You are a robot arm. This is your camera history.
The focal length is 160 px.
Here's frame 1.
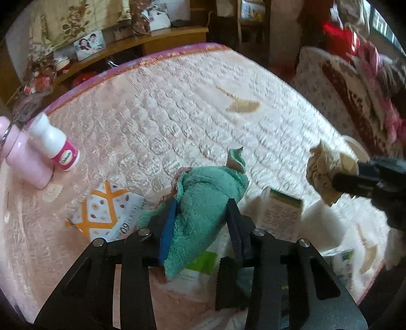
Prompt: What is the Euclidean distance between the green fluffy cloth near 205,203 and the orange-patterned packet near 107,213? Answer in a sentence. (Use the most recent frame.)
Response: I get 11.2 cm.

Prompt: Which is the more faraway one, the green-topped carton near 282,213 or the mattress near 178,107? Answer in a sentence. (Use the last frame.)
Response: That's the mattress.

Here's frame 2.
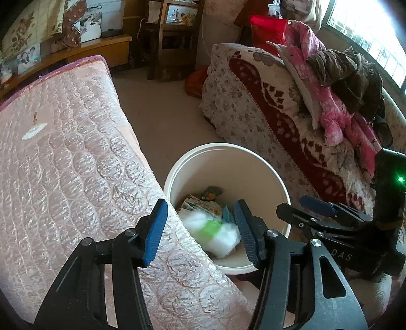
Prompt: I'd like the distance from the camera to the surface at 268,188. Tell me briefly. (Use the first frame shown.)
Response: Around 15.5 cm.

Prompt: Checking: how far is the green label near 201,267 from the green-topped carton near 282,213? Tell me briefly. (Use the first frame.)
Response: 9.6 cm

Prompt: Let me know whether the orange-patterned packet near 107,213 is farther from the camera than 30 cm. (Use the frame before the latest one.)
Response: no

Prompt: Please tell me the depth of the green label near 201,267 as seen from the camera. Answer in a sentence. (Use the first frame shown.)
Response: The green label near 201,267 sits about 12.4 cm away.

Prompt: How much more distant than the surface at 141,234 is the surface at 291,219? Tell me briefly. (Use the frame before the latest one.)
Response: Just about 6.2 cm.

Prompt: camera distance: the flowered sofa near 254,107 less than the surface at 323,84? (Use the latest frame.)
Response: no

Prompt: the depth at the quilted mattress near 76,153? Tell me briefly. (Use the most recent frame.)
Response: Roughly 16.2 cm from the viewpoint.

